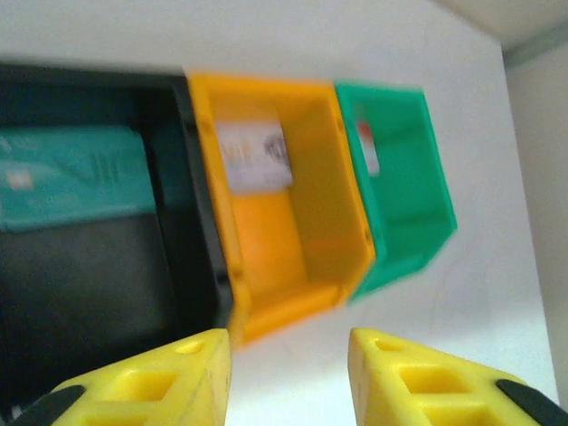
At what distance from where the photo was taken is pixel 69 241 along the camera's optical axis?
0.222m

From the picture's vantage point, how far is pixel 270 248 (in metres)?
0.303

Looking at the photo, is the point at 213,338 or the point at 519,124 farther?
the point at 519,124

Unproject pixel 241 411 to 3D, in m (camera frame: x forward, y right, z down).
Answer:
(0.273, -0.033, 0.153)

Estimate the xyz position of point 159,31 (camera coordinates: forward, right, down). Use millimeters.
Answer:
(285, -100, -147)

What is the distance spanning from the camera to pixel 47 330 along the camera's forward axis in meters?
0.209

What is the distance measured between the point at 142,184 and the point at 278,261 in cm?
12.7

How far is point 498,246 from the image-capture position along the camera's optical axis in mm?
532

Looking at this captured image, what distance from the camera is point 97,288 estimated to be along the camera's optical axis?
8.94 inches

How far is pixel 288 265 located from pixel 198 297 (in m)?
0.108

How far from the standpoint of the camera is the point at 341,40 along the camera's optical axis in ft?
1.334

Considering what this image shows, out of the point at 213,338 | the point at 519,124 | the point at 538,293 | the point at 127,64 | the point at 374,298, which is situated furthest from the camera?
the point at 519,124

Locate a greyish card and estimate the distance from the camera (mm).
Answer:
[254, 156], 298 mm

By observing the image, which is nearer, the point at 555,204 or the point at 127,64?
the point at 127,64

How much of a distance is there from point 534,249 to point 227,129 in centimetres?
63.0

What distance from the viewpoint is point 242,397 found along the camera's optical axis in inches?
10.86

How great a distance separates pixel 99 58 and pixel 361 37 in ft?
0.990

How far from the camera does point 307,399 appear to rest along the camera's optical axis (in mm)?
308
